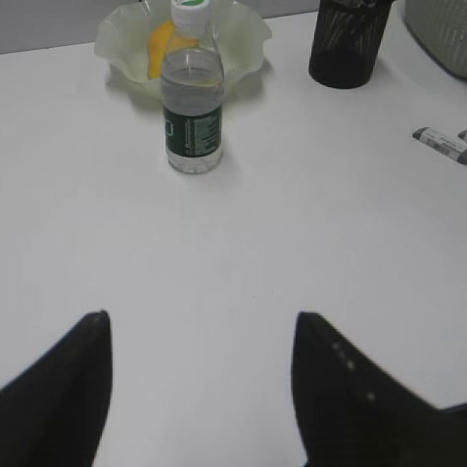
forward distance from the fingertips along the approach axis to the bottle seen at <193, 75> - 13 inches
